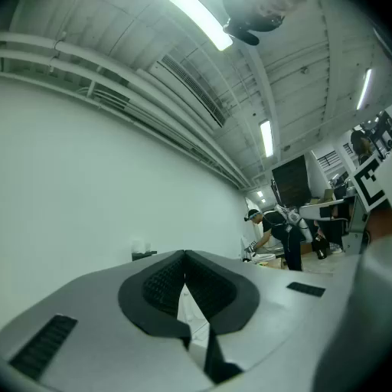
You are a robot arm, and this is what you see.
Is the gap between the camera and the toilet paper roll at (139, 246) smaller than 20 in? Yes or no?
No.

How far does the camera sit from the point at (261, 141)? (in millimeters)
Somewhere near 2605 mm.

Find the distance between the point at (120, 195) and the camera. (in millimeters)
I'd say 834 mm.

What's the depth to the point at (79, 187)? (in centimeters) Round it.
58 cm from the camera.

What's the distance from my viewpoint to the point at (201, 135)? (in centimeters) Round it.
Around 170 cm.

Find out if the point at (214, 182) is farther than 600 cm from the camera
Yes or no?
No.

